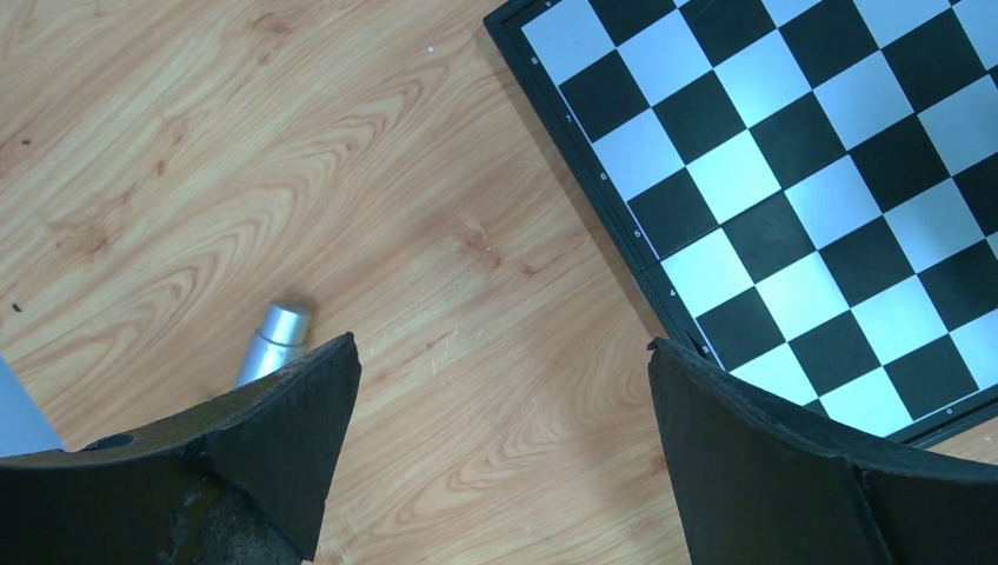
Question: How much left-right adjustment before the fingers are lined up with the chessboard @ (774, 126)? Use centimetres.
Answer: Right 13.7 centimetres.

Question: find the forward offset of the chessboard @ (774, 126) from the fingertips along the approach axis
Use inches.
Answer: Roughly 5.7 inches.

